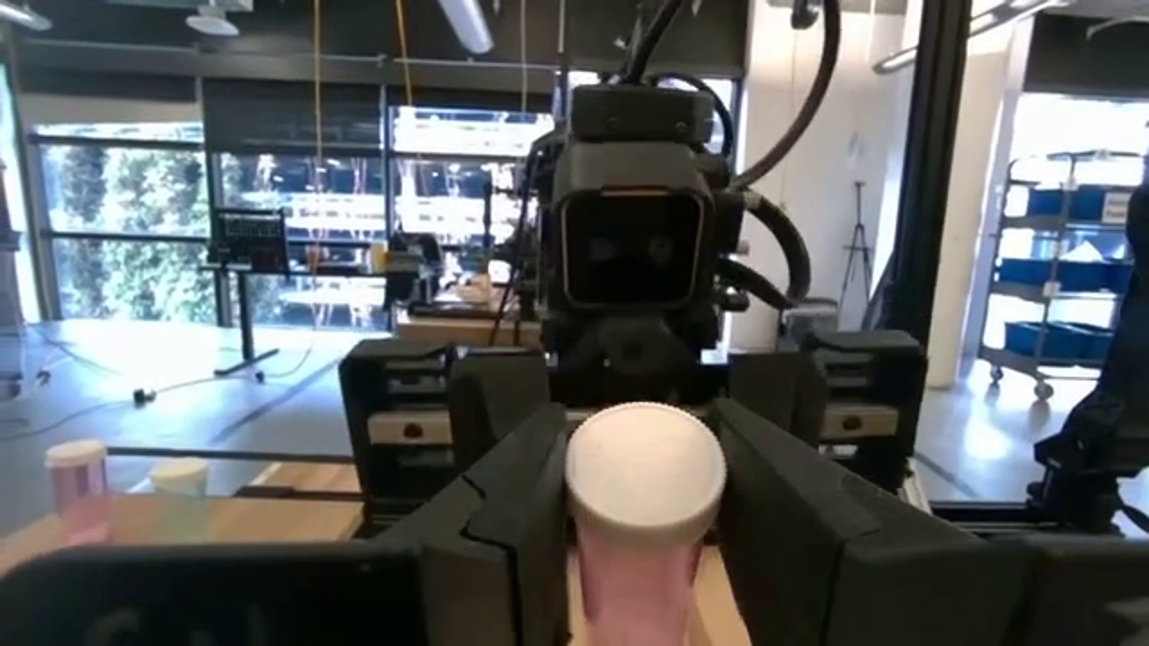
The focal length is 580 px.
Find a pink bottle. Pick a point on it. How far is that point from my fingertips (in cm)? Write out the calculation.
Where the fingertips would meet: pixel (634, 430), depth: about 11.0 cm
Pink bottle: pixel (643, 451), depth: about 9.3 cm
Forward = object depth - fingertip depth = 9.3 - 11.0 = -1.7 cm
Right of the fingertips: about 0.0 cm
Down from the fingertips: about 0.1 cm
Distance = sqrt(forward^2 + right^2 + down^2) = sqrt((-1.7)^2 + 0.0^2 + 0.1^2) = 1.7 cm
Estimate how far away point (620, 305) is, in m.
0.197
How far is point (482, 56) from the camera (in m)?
4.150
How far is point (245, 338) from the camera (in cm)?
408.2
